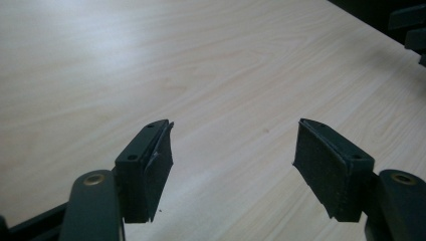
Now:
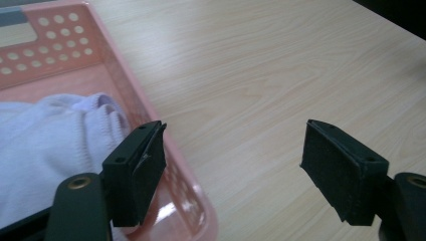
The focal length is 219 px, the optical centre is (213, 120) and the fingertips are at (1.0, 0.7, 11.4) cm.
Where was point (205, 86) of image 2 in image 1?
[111, 77]
